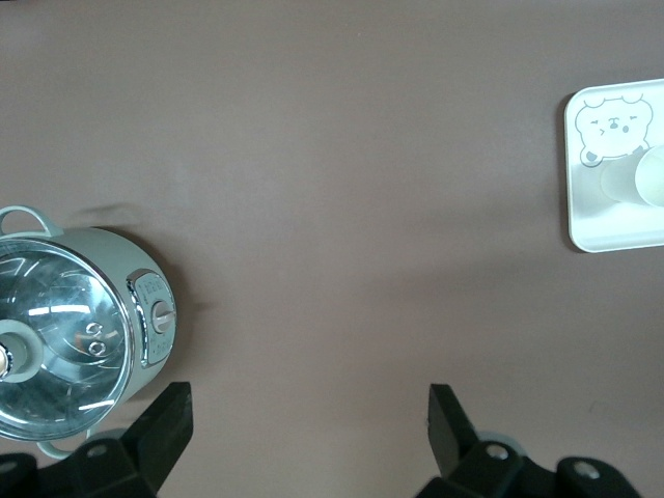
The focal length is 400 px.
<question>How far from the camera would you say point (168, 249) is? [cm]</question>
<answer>58.2</answer>
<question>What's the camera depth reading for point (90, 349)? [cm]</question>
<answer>50.4</answer>
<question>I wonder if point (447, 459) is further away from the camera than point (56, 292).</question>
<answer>Nope.</answer>
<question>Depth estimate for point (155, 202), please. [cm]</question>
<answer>57.5</answer>
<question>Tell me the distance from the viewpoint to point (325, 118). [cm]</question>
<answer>55.5</answer>
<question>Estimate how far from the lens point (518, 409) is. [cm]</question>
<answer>59.0</answer>
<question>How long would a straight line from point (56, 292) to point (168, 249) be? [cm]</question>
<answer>14.6</answer>
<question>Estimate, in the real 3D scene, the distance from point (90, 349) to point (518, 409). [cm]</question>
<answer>59.6</answer>
